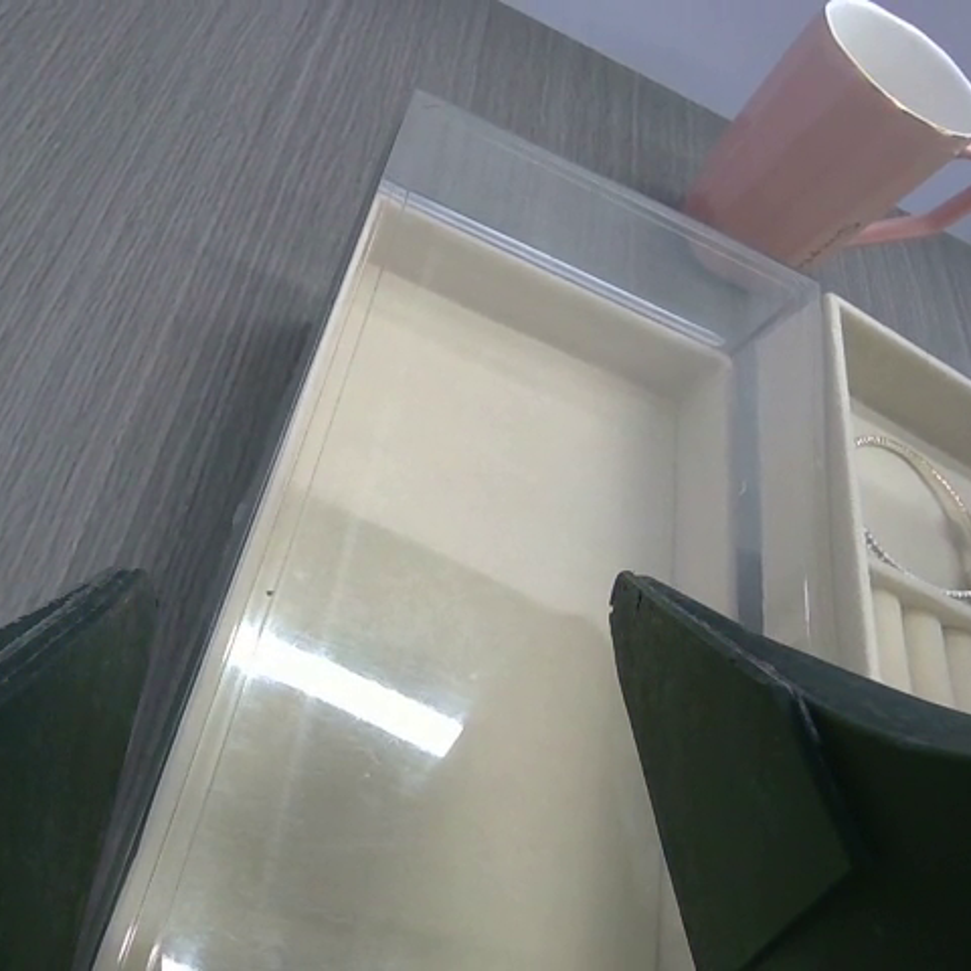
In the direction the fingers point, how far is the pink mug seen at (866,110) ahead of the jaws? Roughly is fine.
0.23 meters.

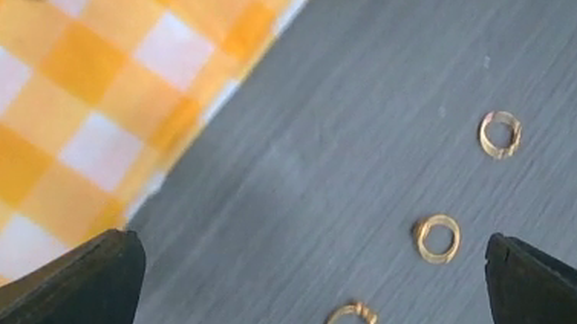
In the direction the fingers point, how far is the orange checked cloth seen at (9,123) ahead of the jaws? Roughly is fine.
0.08 meters.

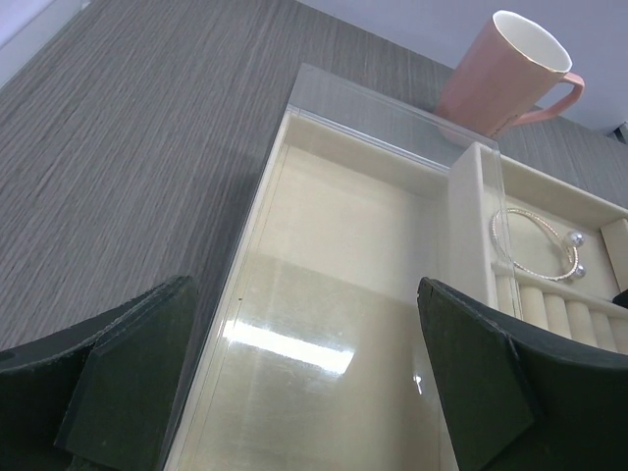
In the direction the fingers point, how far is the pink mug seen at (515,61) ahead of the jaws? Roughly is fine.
0.23 meters.

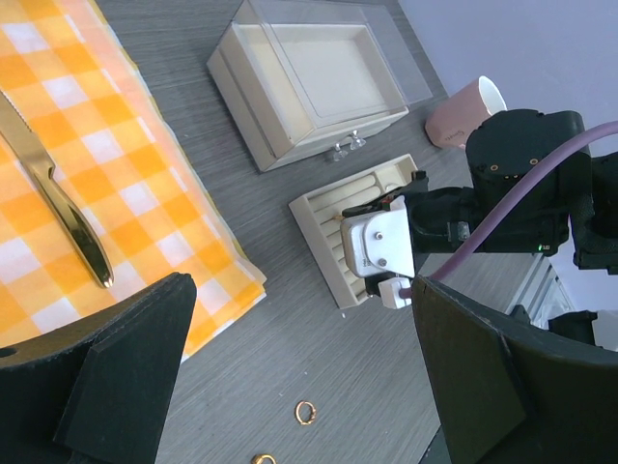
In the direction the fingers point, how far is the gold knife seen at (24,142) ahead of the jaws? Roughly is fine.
0.15 meters.

